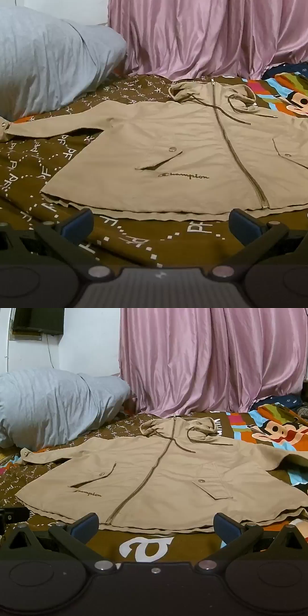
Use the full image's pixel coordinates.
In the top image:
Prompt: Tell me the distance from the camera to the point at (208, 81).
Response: approximately 1028 mm

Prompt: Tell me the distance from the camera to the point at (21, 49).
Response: approximately 552 mm

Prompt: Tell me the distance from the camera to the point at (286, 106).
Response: approximately 725 mm

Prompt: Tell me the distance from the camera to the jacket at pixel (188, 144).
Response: approximately 433 mm

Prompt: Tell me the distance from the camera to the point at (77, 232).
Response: approximately 106 mm

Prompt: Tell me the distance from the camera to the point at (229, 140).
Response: approximately 452 mm

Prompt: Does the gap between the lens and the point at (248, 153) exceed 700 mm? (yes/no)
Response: no

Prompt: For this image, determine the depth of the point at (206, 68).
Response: approximately 1166 mm

